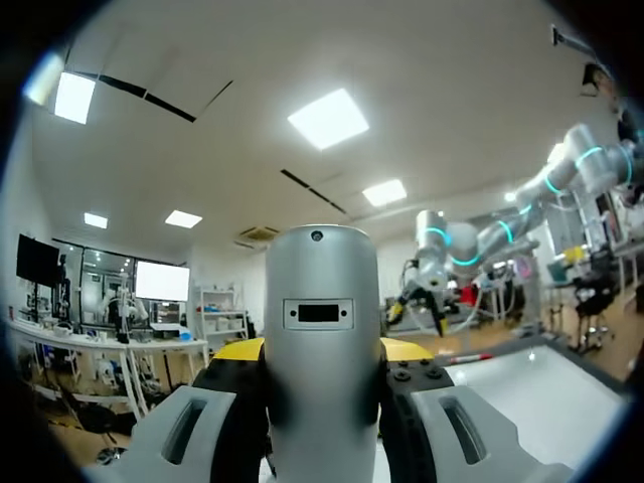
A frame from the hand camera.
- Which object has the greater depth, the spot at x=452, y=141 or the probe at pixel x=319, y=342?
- The spot at x=452, y=141.
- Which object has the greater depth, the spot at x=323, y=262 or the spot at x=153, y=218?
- The spot at x=153, y=218.
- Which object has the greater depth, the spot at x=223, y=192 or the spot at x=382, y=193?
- The spot at x=382, y=193.
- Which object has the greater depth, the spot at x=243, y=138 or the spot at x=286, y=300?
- The spot at x=243, y=138.
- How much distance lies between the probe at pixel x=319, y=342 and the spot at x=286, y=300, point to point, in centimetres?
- Around 2 centimetres.
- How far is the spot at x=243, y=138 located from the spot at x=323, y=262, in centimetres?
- Around 230 centimetres.
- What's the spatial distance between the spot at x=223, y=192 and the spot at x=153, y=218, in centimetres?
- Around 167 centimetres.
